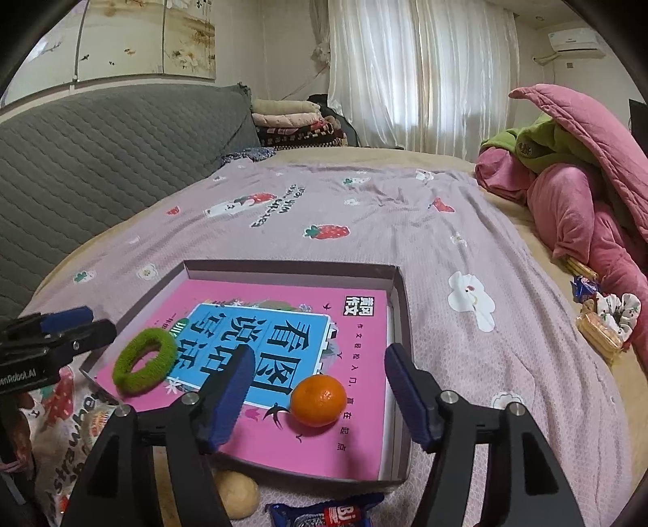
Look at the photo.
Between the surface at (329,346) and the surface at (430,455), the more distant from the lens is the surface at (329,346).
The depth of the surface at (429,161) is 100.1 cm.
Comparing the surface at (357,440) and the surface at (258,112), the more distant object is the surface at (258,112).
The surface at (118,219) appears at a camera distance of 63.1 cm.
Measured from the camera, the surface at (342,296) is 27.9 cm away.
